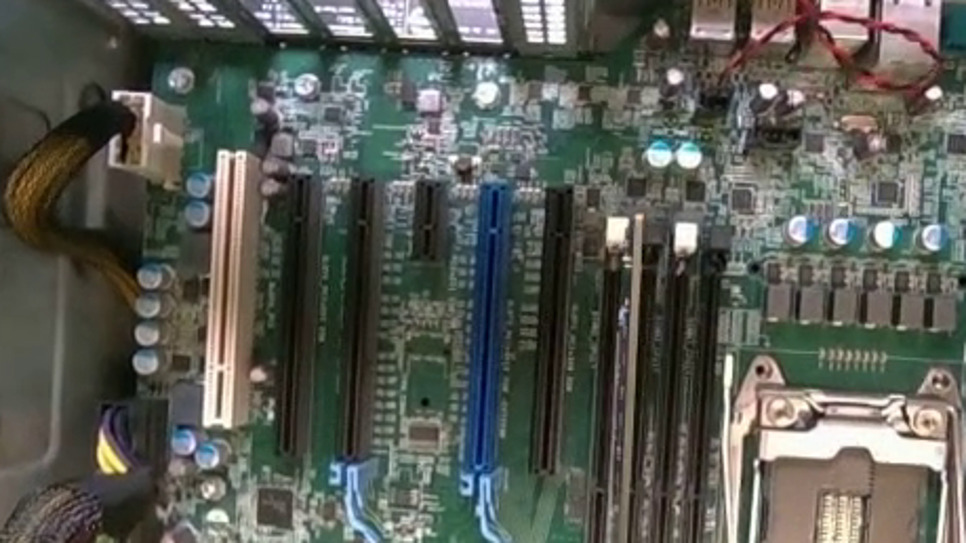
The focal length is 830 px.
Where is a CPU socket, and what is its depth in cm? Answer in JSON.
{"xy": [844, 514], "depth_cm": 26.3}
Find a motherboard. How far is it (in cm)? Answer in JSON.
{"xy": [424, 388], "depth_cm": 26.9}
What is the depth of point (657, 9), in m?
0.26
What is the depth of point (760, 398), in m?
0.26
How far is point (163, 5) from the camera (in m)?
0.24
